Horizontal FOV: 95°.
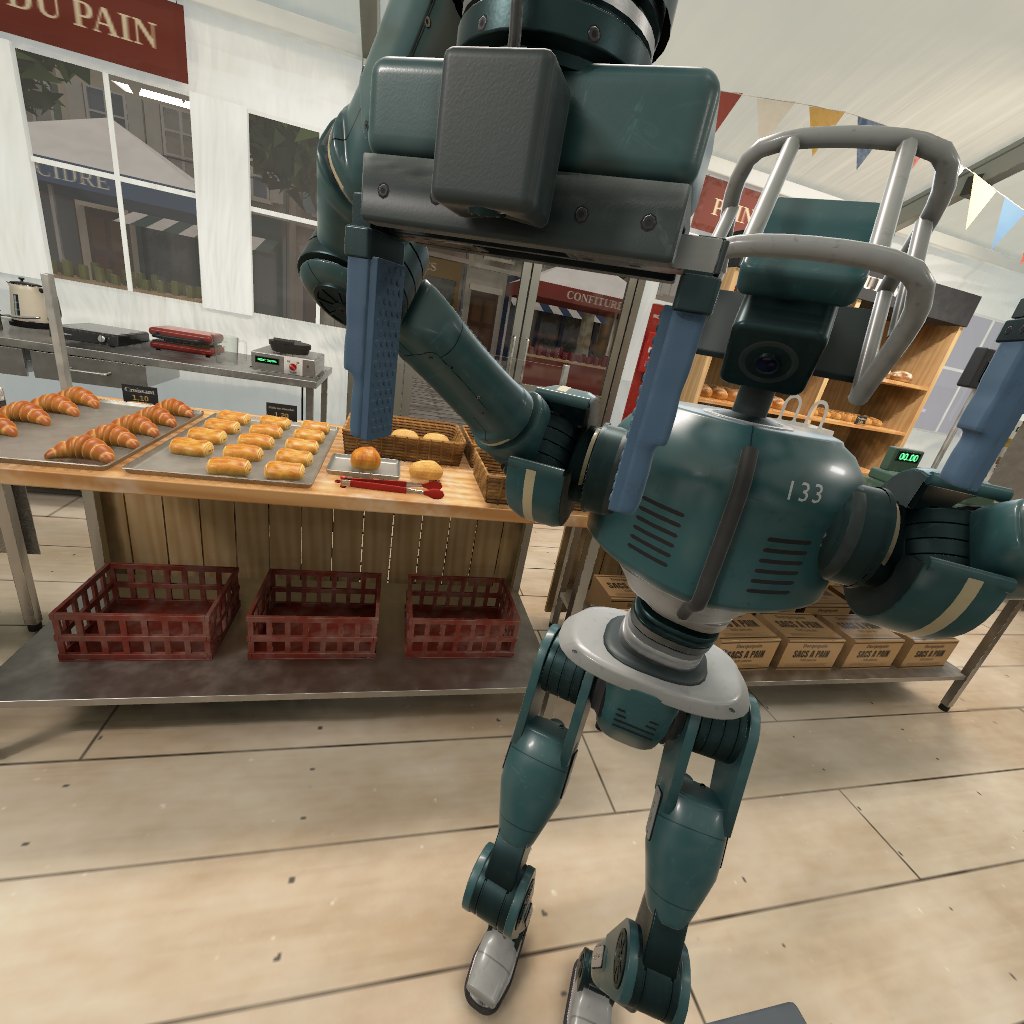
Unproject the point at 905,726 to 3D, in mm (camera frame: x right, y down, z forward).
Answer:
(1812, 988, 2126)

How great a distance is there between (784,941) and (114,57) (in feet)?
15.043

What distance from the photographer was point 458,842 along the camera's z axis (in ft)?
4.292

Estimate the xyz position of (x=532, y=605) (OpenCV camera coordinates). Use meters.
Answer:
(0.111, 0.507, 2.504)

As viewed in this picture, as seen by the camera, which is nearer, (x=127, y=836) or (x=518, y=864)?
(x=518, y=864)

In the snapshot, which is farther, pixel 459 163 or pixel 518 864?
pixel 518 864

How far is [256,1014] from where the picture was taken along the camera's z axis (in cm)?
93.4

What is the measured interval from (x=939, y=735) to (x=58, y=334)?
3.792m

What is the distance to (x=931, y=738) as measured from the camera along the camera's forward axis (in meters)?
2.082

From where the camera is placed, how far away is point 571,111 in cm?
13.4

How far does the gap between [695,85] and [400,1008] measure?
1474mm

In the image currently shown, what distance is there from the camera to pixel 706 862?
69.1 centimetres

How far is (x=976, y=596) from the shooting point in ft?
1.393

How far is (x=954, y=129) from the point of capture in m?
2.790

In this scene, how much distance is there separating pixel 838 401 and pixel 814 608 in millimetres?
2631

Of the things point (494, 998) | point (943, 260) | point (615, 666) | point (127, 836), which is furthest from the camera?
point (943, 260)

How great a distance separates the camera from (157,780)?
131.8 cm

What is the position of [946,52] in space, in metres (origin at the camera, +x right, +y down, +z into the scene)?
(2.200, -2.327, 2.338)

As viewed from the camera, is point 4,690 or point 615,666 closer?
point 615,666

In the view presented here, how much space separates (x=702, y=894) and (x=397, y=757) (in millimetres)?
1084

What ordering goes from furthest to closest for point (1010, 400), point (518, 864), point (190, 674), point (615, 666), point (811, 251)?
point (190, 674), point (518, 864), point (615, 666), point (811, 251), point (1010, 400)

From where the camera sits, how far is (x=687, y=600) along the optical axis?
511 mm

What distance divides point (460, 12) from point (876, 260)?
346mm
